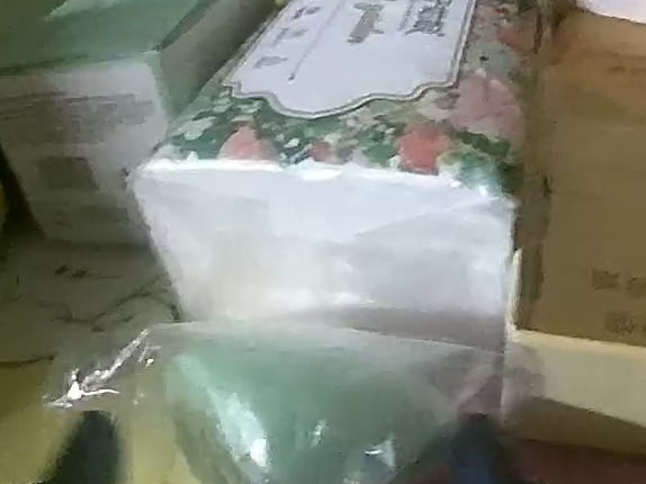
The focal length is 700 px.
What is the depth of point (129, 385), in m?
0.171
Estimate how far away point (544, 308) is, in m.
0.164
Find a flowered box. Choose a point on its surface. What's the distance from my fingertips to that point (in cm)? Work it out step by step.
Where the fingertips would meet: at (297, 435), depth ≈ 12.9 cm
Flowered box: at (340, 178), depth ≈ 13.2 cm
Ahead = object depth − fingertip depth = 13.2 − 12.9 = 0.3 cm
Right of the fingertips ≈ 0.8 cm
Down from the fingertips ≈ -4.9 cm
Straight-line distance = √(ahead² + right² + down²) = √(0.3² + 0.8² + (-4.9)²) = 5.0 cm
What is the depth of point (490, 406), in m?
0.132
